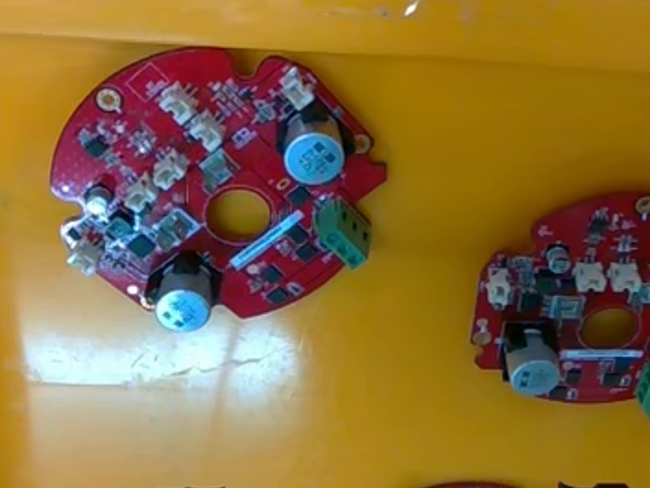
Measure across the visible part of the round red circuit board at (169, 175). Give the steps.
Actual size ≈ 8.7 cm
Opposite edges: (54, 163), (360, 197)
Size in pixels = √((360 - 54)² + (197 - 163)²) = 308 px
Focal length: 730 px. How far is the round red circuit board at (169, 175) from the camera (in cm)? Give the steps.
Distance from the camera = focal length × actual size / size in pixels = 730 × 8.7 / 308 = 20.6 cm
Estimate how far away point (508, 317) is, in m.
0.23
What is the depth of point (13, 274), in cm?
22.8
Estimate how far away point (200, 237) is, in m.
0.22
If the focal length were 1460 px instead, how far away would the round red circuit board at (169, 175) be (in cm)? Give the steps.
Distance from the camera = focal length × actual size / size in pixels = 1460 × 8.7 / 308 = 41.2 cm
